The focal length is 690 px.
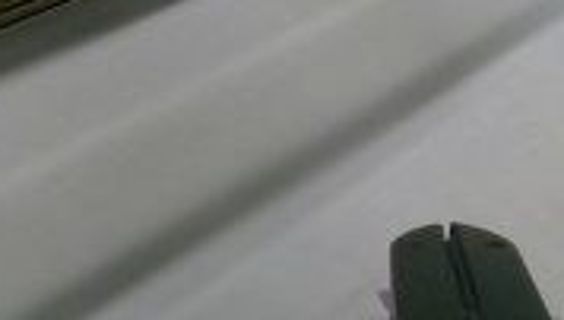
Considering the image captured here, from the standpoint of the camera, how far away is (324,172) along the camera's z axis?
0.538ft

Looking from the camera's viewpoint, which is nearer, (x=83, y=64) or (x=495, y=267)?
(x=495, y=267)

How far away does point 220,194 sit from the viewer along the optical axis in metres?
0.16

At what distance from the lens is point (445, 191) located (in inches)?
6.34

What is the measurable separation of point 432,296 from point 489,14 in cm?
13.8

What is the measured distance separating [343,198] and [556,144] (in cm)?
5.9

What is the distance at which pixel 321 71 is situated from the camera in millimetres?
185

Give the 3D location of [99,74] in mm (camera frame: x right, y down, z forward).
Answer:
(-44, -20, 181)

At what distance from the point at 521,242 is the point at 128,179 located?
91mm

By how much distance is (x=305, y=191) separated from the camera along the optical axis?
160 millimetres

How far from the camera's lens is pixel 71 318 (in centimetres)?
14.0

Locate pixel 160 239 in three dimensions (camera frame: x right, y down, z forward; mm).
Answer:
(-26, 17, 152)

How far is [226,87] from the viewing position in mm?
180

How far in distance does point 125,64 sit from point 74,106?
0.02 meters

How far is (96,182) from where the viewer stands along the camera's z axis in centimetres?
16.1

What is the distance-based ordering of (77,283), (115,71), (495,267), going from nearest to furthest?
(495,267), (77,283), (115,71)

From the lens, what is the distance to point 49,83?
179mm

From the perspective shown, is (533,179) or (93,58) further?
(93,58)

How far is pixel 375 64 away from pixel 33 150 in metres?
0.09

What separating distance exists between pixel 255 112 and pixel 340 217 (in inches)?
1.44

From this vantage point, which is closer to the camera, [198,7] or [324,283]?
[324,283]

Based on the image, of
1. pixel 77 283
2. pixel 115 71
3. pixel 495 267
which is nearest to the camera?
pixel 495 267

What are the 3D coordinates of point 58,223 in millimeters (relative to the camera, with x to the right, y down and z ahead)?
(-47, 14, 154)
